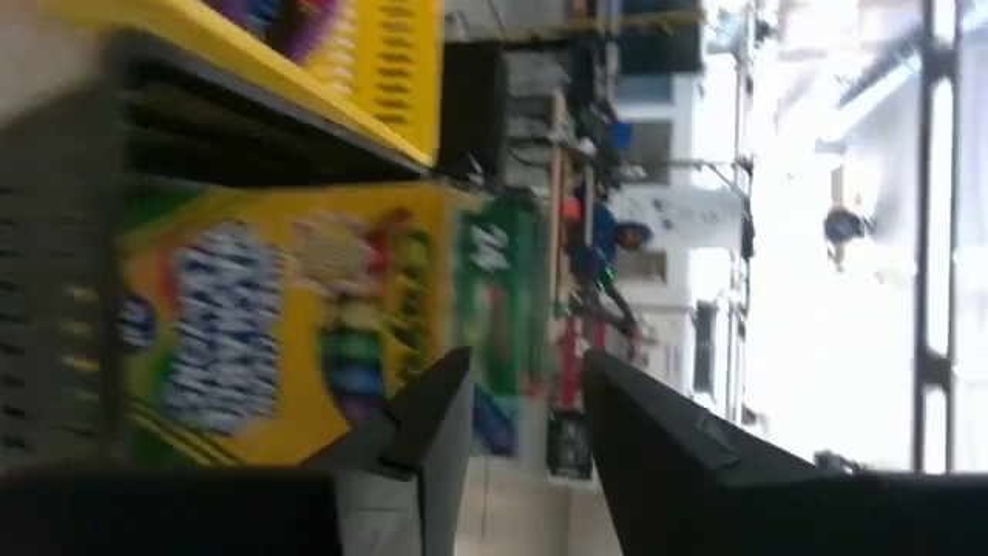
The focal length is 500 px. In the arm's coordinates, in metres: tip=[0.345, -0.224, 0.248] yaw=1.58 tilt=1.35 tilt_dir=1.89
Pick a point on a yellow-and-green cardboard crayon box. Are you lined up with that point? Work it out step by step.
Yellow-and-green cardboard crayon box: at (286, 317)
Going straight down, the gripper lands at: (192, 347)
Error right in the image ≈ 0.008 m
Error up in the image ≈ 0.008 m
Image right, in the arm's axes = (cos(yaw), sin(yaw)) = (cos(1.58), sin(1.58)) = (-0.009, 1.000)
Image up, in the arm's axes = (-sin(yaw), cos(yaw)) = (-1.000, -0.009)
Move = error right * image right + error up * image up = 0.008 * (-0.009, 1.000) + 0.008 * (-1.000, -0.009) = (-0.008, 0.008) m
Goal = tip + move = (0.345, -0.224) + (-0.008, 0.008) = (0.337, -0.216) m
Length of the move = sqrt((-0.008)^2 + 0.008^2) = 0.011 m
Lined up (within 0.02 m)? 0.011 < 0.02, so yes
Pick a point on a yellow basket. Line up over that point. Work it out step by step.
Yellow basket: at (365, 84)
Going straight down, the gripper lands at: (192, 347)
Error right in the image ≈ 0.109 m
Error up in the image ≈ 0.103 m
Image right, in the arm's axes = (cos(yaw), sin(yaw)) = (cos(1.58), sin(1.58)) = (-0.009, 1.000)
Image up, in the arm's axes = (-sin(yaw), cos(yaw)) = (-1.000, -0.009)
Move = error right * image right + error up * image up = 0.109 * (-0.009, 1.000) + 0.103 * (-1.000, -0.009) = (-0.104, 0.108) m
Goal = tip + move = (0.345, -0.224) + (-0.104, 0.108) = (0.241, -0.116) m
Length of the move = sqrt((-0.104)^2 + 0.108^2) = 0.150 m
Lined up to begin with (within 0.02 m)? 0.150 >= 0.02, so no
